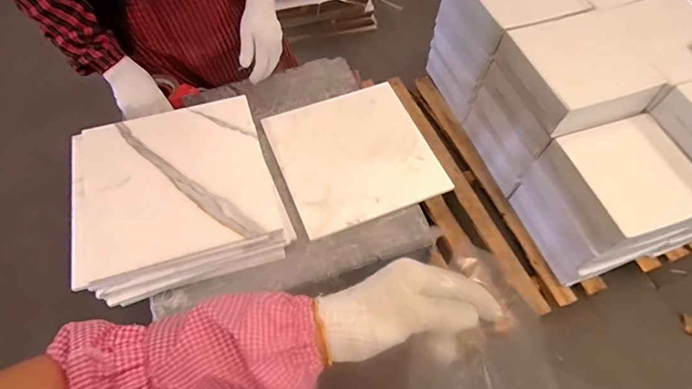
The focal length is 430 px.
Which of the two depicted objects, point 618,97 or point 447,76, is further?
point 447,76

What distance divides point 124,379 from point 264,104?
72.3 cm

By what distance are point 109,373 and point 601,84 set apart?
1282 millimetres

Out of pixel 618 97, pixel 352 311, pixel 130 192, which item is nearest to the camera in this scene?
pixel 352 311

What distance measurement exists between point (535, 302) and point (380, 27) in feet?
5.13

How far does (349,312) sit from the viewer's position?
34.2 centimetres

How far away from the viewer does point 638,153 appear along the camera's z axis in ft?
3.87

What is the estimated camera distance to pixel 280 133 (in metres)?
0.91

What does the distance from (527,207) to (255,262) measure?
0.95 metres

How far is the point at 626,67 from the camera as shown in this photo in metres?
1.21

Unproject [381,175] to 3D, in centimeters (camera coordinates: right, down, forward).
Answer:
(7.1, -3.9, 85.5)

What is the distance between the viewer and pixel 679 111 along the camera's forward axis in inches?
46.35

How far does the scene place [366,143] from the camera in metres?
0.90

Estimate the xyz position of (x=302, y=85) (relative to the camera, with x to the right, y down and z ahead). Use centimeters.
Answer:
(-10.0, -24.9, 98.4)

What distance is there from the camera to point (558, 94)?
3.688ft

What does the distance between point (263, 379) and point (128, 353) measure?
0.340 feet

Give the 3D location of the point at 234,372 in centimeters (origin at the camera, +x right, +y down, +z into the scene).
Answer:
(-8.6, 13.7, 32.9)

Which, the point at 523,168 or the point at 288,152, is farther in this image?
the point at 523,168

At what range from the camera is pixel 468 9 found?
1.39 metres

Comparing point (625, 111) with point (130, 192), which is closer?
point (130, 192)

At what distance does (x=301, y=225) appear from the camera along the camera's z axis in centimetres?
80.7

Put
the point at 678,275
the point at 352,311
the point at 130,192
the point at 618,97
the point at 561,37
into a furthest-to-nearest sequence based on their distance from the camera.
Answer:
the point at 678,275 → the point at 561,37 → the point at 618,97 → the point at 130,192 → the point at 352,311

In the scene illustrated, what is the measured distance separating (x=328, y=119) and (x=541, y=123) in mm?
641
